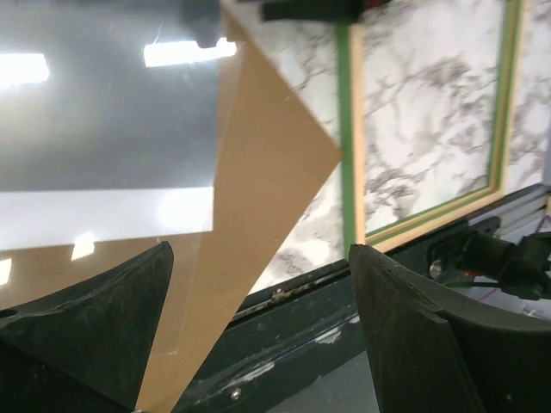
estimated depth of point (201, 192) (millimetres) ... 279
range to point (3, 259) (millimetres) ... 216
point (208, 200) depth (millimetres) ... 284
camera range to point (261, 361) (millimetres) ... 360
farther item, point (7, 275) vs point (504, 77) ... point (504, 77)
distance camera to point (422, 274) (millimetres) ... 492
